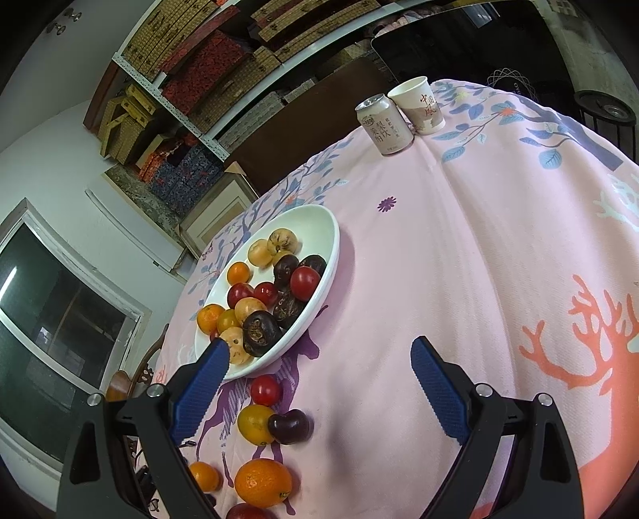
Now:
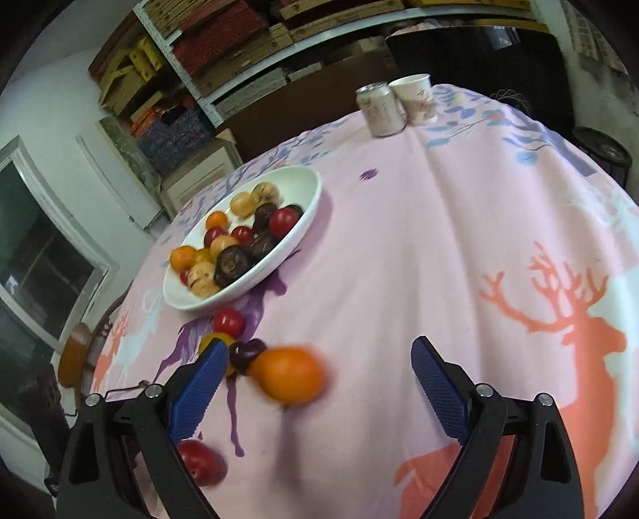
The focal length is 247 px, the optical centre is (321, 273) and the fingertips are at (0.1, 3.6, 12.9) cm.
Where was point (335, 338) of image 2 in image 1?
[374, 405]
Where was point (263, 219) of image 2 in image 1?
[284, 277]
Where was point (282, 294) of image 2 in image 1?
[315, 357]
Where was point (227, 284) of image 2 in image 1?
[258, 354]
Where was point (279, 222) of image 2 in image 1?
[300, 283]
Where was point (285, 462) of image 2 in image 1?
out of view
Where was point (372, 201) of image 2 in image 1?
[394, 236]
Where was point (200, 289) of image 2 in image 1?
[231, 357]
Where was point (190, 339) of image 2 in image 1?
[230, 402]
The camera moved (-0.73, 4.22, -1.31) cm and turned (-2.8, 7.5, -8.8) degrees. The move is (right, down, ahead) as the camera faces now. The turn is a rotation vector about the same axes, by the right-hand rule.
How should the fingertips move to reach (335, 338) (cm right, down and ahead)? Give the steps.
In image 1: (374, 405)
Lens distortion: too large to triangulate
Estimated depth ≈ 17.4 cm
Right of the camera = (x − centre x) × depth / focal length = (335 − 321) × 17.4 / 247 = 1.0 cm
Down from the camera = (y − centre y) × depth / focal length = (338 − 273) × 17.4 / 247 = 4.6 cm
From the fingertips = (right, down, depth) − fingertips = (1.0, 4.6, 17.4) − (0.1, 3.6, 12.9) = (0.9, 1.0, 4.5) cm
Would the fingertips close on that exact spot? no
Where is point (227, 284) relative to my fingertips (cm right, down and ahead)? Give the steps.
In image 1: (258, 354)
Lens distortion: small
Corrected for the turn = (258, 354) rotated by (2.8, -7.5, 8.8) degrees = (212, 331)
Shift in y = 331 − 284 = 47 px
Pixels from centre = 331 − 273 = 58 px
Depth = (focal length × move down − pixels from centre × move ahead) / shift = (247 × 4.22 − 58 × (-1.31)) / 47 = (1042.34 − (-75.98)) / 47 = 1118.32 / 47 = 23.8 cm
Right of the camera ≈ -9.5 cm
Down from the camera ≈ 1.2 cm
From the fingertips = (right, down, depth) − fingertips = (-9.5, 1.2, 23.8) − (0.1, 3.6, 12.9) = (-9.6, -2.4, 10.9) cm
Would the fingertips close on that exact spot? no
